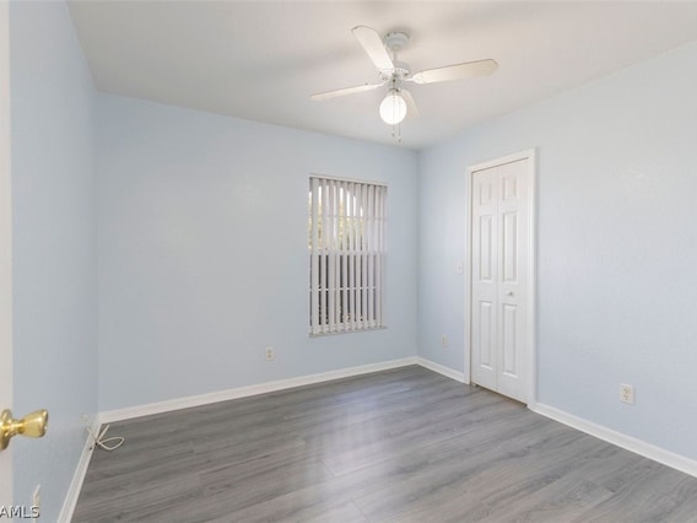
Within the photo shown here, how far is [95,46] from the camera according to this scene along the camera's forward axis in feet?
7.19

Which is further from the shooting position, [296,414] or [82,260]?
[296,414]

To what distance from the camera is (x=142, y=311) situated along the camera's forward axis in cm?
294

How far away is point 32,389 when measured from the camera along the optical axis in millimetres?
1285

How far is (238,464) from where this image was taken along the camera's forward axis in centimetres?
226

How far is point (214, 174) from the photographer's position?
322 cm

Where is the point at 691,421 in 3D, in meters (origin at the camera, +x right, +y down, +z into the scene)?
(2.11, 0.99, 2.21)

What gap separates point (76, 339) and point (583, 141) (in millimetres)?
3718

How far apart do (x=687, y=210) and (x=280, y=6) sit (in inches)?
106

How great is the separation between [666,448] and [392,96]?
9.35ft

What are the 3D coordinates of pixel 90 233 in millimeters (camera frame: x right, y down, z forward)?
(-1858, -199, 2528)

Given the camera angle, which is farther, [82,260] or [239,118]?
[239,118]

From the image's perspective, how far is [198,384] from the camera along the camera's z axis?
3159mm

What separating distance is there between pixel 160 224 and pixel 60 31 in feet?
4.99

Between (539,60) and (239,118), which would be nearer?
(539,60)

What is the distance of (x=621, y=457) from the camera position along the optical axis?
2376 mm

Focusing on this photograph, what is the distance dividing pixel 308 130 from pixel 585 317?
3005 mm

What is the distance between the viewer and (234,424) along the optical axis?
9.19 feet

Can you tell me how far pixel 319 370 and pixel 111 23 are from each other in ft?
10.6

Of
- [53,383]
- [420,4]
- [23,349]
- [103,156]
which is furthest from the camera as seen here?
[103,156]

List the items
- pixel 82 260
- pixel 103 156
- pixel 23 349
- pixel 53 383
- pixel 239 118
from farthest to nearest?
pixel 239 118, pixel 103 156, pixel 82 260, pixel 53 383, pixel 23 349

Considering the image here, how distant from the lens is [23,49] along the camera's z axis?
1246mm

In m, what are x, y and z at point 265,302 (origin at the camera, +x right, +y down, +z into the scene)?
(-0.82, 0.40, 3.47)
